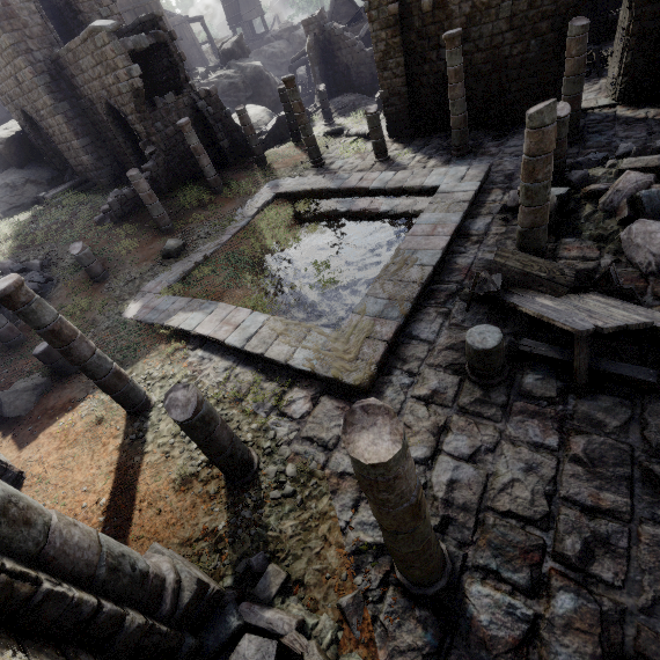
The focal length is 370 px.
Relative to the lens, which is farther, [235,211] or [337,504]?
[235,211]

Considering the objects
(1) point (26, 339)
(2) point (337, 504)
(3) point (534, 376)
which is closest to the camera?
(2) point (337, 504)

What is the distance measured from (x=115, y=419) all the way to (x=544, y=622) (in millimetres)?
8631

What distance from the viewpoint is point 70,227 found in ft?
54.0

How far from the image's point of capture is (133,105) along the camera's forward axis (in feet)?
52.9

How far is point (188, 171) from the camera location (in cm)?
1880

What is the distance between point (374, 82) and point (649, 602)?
97.4 ft

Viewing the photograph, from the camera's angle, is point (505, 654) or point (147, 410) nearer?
point (505, 654)

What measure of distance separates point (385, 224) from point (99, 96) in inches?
610

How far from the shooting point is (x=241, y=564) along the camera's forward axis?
5600 millimetres

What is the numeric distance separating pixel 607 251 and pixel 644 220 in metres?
0.83

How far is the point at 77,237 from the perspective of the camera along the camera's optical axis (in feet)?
51.1

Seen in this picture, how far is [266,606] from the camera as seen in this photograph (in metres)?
5.03

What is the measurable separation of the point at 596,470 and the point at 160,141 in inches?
787

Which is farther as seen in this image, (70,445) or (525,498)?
(70,445)

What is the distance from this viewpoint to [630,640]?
13.4 feet

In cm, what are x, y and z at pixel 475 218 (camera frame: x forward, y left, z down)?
(1068, -417, -323)

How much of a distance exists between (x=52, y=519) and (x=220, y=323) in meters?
6.81

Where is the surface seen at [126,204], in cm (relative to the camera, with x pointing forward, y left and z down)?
(1646, 927, -574)

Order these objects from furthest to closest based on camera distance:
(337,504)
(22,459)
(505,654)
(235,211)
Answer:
(235,211), (22,459), (337,504), (505,654)

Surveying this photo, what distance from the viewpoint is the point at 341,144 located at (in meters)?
19.7

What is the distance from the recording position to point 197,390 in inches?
220

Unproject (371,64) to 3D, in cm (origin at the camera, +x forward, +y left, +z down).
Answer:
(2500, -280, -1832)
